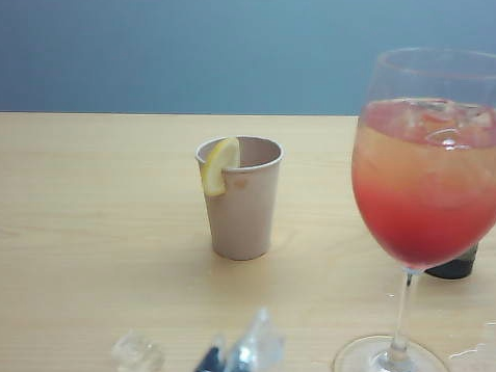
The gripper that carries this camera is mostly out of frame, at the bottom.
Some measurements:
### Along the approach direction, how far must the gripper still advance to reach the cup at (238, 213)?
Options: 0.128 metres | 0.263 metres
0.263 metres

